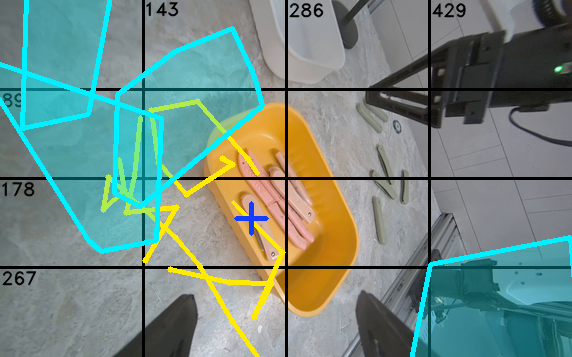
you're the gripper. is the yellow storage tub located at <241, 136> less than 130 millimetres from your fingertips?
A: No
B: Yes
A
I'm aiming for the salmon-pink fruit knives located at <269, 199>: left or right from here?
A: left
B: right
A
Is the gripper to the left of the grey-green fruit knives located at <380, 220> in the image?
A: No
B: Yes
B
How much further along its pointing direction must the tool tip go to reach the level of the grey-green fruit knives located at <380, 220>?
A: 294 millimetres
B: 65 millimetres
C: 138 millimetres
A
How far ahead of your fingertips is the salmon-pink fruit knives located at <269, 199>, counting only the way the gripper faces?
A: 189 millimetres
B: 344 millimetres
A
